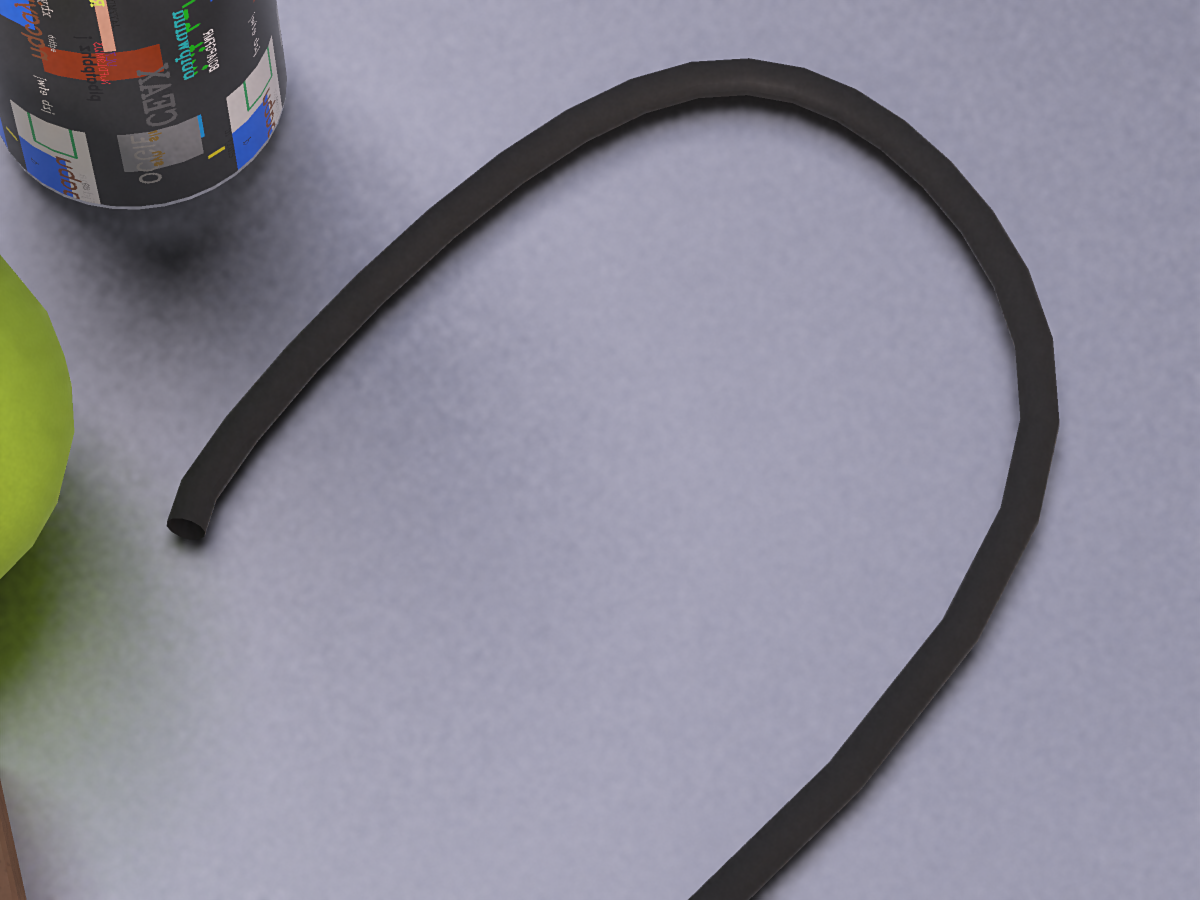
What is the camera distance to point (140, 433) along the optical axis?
0.658 m

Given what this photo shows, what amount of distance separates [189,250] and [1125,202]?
0.546 feet

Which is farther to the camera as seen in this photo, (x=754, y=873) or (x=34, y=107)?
(x=34, y=107)

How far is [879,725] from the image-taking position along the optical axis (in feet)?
2.031

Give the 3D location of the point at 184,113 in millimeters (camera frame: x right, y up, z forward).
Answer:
(-71, 58, 657)

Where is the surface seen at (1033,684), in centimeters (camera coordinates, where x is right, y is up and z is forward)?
(7.1, -3.9, 63.0)

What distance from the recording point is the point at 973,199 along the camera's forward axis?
67.3 centimetres

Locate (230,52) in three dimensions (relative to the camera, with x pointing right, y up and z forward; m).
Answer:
(-0.063, 0.068, 0.654)

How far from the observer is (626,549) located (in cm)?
64.5

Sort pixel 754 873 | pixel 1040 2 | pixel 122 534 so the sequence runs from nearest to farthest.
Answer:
1. pixel 754 873
2. pixel 122 534
3. pixel 1040 2

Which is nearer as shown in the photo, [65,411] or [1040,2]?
[65,411]

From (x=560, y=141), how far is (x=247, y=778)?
0.436 feet

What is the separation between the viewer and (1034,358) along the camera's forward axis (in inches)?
25.80

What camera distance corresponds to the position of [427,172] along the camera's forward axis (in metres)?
0.685

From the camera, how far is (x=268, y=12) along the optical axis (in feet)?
2.176

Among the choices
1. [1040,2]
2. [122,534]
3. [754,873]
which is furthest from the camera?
[1040,2]

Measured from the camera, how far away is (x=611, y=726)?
627mm

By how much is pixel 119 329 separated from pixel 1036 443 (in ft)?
0.527

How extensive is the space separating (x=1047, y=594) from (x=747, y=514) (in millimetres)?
52

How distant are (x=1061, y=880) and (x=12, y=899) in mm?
166

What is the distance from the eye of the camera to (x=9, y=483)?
0.603m

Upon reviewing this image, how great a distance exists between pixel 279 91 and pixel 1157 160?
0.157 meters
